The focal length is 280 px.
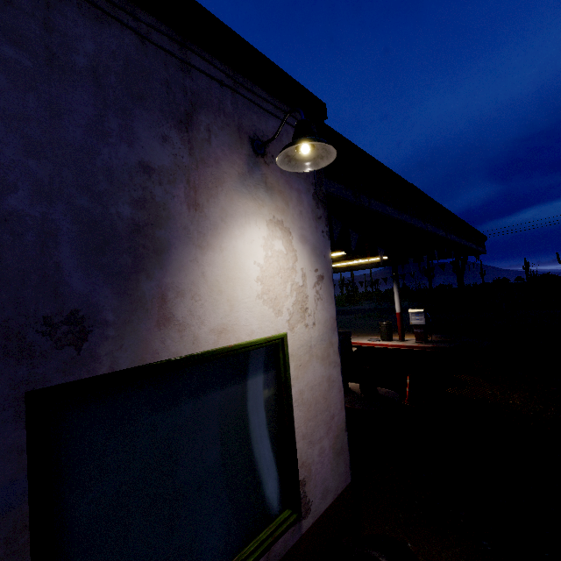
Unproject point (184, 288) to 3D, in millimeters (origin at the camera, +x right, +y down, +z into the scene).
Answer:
(-634, 55, 1854)

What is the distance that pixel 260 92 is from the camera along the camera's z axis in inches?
102

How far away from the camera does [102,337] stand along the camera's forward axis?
1.49m

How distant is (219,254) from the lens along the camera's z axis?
208cm

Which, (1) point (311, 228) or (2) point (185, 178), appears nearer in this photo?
(2) point (185, 178)

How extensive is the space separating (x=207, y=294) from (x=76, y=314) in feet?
2.50

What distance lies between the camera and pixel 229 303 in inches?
82.9

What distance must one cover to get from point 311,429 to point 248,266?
1.67 meters

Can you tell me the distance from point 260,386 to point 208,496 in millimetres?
795

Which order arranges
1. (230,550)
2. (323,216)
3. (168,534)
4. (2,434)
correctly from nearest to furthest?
1. (2,434)
2. (168,534)
3. (230,550)
4. (323,216)

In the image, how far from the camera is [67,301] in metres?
1.39

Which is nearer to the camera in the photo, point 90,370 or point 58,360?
point 58,360

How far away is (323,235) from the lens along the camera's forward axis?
10.3 feet

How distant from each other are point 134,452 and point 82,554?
1.48ft

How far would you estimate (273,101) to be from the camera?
107 inches

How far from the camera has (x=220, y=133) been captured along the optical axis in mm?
2197

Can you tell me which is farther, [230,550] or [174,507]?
[230,550]

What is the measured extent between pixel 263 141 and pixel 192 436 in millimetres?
2440

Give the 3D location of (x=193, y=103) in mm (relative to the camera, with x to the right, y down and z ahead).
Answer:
(-634, -1284, 2039)

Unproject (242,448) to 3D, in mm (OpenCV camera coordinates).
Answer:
(-290, 1276, 2133)

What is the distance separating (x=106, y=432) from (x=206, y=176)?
67.7 inches

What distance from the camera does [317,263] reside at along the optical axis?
9.84ft

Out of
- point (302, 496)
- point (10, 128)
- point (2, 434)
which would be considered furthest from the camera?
point (302, 496)
